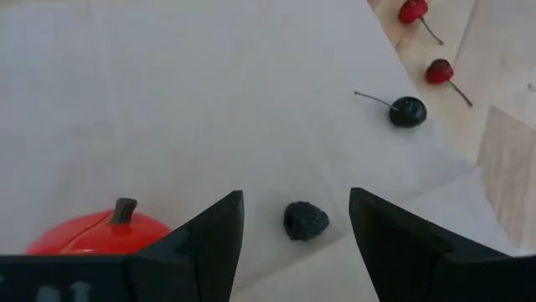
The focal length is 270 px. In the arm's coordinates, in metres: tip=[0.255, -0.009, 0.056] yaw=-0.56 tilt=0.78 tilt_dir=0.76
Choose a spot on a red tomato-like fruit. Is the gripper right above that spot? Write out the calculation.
Red tomato-like fruit: pixel (95, 235)
Where the gripper would land: (263, 225)
Gap right in the image ≈ -0.080 m
Gap up in the image ≈ -0.012 m
Image right, in the arm's axes = (cos(yaw), sin(yaw)) = (cos(-0.56), sin(-0.56)) = (0.847, -0.531)
Image up, in the arm's axes = (-sin(yaw), cos(yaw)) = (0.531, 0.847)
Move = gap right × image right + gap up × image up = -0.080 × (0.847, -0.531) + (-0.012) × (0.531, 0.847) = (-0.074, 0.032) m
New position = tip + move = (0.255, -0.009) + (-0.074, 0.032) = (0.181, 0.023) m
Length of the move = √((-0.074)² + 0.032²) = 0.081 m
Lined up (within 0.02 m)? 0.081 ≥ 0.02, so no
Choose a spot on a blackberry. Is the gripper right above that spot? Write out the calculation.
Blackberry: pixel (306, 220)
Where the gripper would land: (263, 225)
Gap right in the image ≈ 0.024 m
Gap up in the image ≈ 0.002 m
Image right, in the arm's axes = (cos(yaw), sin(yaw)) = (cos(-0.56), sin(-0.56)) = (0.847, -0.531)
Image up, in the arm's axes = (-sin(yaw), cos(yaw)) = (0.531, 0.847)
Move = gap right × image right + gap up × image up = 0.024 × (0.847, -0.531) + 0.002 × (0.531, 0.847) = (0.021, -0.011) m
New position = tip + move = (0.255, -0.009) + (0.021, -0.011) = (0.276, -0.020) m
Length of the move = √(0.021² + (-0.011)²) = 0.024 m
Lined up (within 0.02 m)? 0.024 ≥ 0.02, so no
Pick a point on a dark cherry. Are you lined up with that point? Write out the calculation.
Dark cherry: pixel (409, 111)
Where the gripper would land: (263, 225)
Gap right in the image ≈ 0.105 m
Gap up in the image ≈ 0.083 m
Image right, in the arm's axes = (cos(yaw), sin(yaw)) = (cos(-0.56), sin(-0.56)) = (0.847, -0.531)
Image up, in the arm's axes = (-sin(yaw), cos(yaw)) = (0.531, 0.847)
Move = gap right × image right + gap up × image up = 0.105 × (0.847, -0.531) + 0.083 × (0.531, 0.847) = (0.133, 0.015) m
New position = tip + move = (0.255, -0.009) + (0.133, 0.015) = (0.388, 0.006) m
Length of the move = √(0.133² + 0.015²) = 0.134 m
Lined up (within 0.02 m)? 0.134 ≥ 0.02, so no
